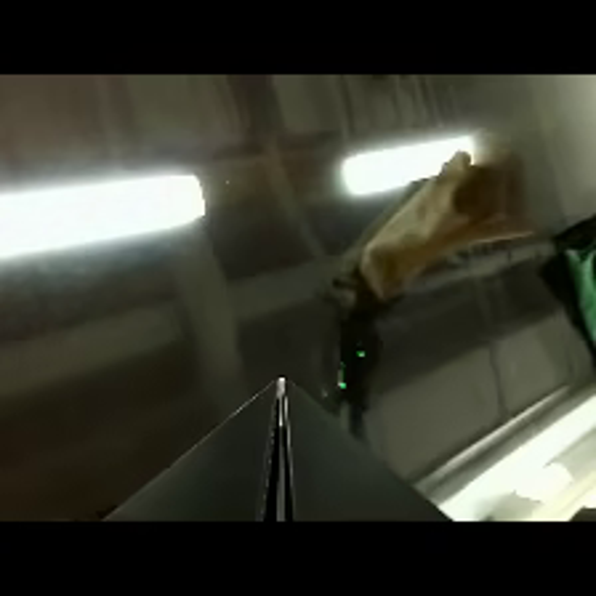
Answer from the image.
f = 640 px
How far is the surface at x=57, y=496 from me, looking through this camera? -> It's about 426 mm away.
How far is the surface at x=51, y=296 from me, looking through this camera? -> It's about 436 mm away.
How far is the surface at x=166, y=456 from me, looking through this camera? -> It's about 475 mm away.
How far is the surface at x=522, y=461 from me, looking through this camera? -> It's about 735 mm away.
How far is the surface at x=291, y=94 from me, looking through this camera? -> It's about 577 mm away.
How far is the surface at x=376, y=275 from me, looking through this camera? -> It's about 618 mm away.
